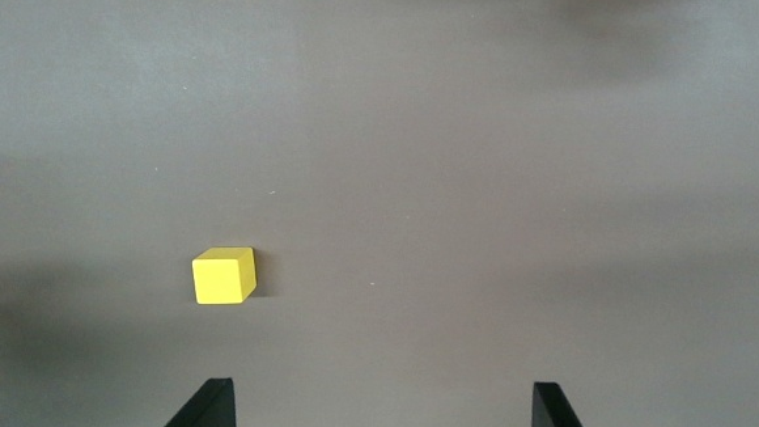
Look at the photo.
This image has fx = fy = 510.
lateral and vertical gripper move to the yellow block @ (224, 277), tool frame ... Left 19 cm, down 5 cm
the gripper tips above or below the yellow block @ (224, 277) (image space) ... Below
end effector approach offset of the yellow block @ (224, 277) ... 36 cm
